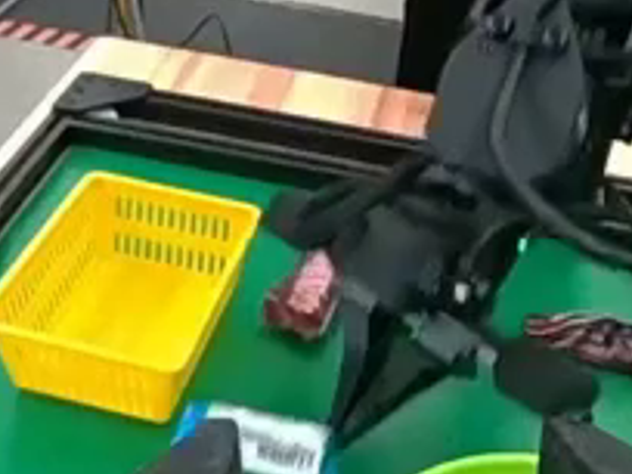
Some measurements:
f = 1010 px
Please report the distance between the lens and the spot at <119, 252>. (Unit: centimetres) 64.0
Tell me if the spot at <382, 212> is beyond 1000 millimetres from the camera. nope
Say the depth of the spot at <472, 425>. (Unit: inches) 21.9
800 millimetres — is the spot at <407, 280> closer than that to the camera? yep
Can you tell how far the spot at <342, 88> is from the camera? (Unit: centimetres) 84.7
